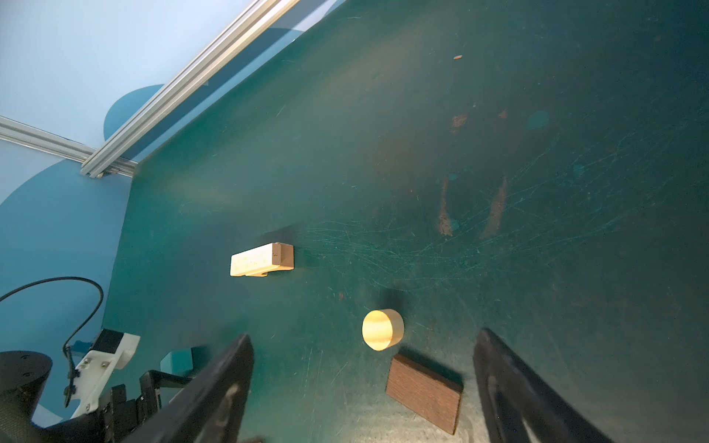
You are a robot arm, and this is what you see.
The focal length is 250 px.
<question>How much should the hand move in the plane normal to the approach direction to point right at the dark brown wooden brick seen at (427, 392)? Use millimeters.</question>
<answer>Right: 60 millimeters, then down: 136 millimeters.</answer>
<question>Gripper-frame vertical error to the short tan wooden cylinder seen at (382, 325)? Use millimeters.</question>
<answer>Down: 103 millimeters.</answer>
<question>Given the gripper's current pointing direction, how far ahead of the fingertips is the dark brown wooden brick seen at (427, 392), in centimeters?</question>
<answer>5.5 centimeters.</answer>
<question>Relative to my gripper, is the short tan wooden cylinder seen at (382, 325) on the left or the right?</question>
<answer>Right.</answer>
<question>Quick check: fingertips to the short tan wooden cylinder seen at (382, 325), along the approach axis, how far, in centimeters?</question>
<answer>9.0 centimeters.</answer>
